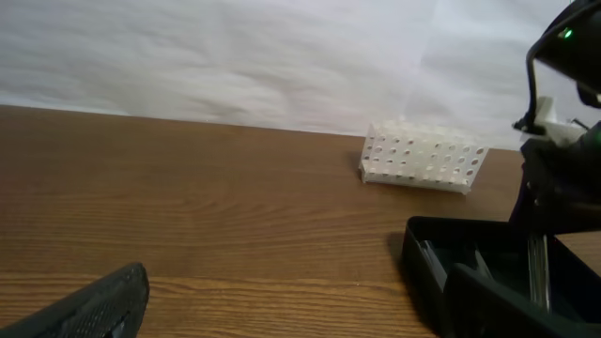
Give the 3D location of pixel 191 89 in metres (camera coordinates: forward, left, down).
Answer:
(0.594, 0.204, -0.157)

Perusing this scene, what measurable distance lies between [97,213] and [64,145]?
204 mm

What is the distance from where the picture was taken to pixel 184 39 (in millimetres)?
547

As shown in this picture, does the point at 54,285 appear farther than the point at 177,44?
No

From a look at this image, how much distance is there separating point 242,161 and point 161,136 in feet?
0.540

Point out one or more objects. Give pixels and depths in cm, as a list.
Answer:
- tray (441, 249): 37.0 cm
- pale wall (235, 56): 56.7 cm
- perforated block (423, 158): 47.8 cm

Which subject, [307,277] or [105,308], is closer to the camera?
[105,308]

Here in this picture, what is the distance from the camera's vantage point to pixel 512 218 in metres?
0.326

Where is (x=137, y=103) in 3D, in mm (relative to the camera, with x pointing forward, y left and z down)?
(602, 314, -132)

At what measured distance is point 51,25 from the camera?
1.720 ft

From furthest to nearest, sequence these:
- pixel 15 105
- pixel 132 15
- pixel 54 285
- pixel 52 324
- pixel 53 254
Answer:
pixel 15 105, pixel 132 15, pixel 53 254, pixel 54 285, pixel 52 324

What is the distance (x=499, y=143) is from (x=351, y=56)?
1.336 feet

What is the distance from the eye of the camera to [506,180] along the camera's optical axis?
0.566 m

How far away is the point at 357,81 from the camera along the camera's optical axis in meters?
0.599

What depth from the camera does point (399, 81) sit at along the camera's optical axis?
601 millimetres

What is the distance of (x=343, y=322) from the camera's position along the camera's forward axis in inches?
10.86

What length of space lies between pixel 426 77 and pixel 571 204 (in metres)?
0.420

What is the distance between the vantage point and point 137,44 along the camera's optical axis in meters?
0.547
